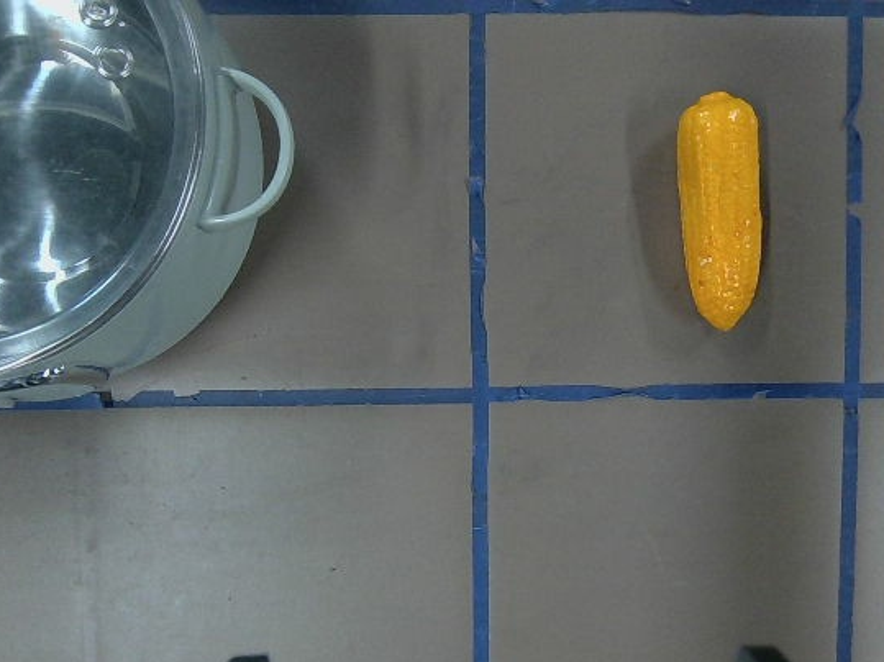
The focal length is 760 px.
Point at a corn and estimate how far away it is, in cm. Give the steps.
Pixel: (720, 123)
Opposite edges: (714, 94), (726, 329)
Size in the image = √((726 - 714)² + (329 - 94)²) = 235 px
Real size ≈ 13.7 cm
Depth = focal length · real size / size in the image = 760 · 13.7 / 235 = 44.3 cm
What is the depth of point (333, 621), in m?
0.481
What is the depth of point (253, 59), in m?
0.460
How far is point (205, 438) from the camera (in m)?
0.472
